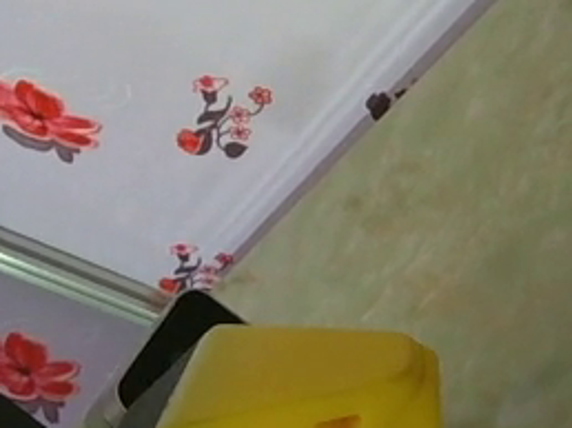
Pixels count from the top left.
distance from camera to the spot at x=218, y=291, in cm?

89.2 cm

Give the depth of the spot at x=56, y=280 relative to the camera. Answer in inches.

37.4 in

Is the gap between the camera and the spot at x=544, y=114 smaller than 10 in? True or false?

False

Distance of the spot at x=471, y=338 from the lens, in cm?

45.7 cm

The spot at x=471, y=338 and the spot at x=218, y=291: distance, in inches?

18.4 in

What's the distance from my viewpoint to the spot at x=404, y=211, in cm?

58.7 cm

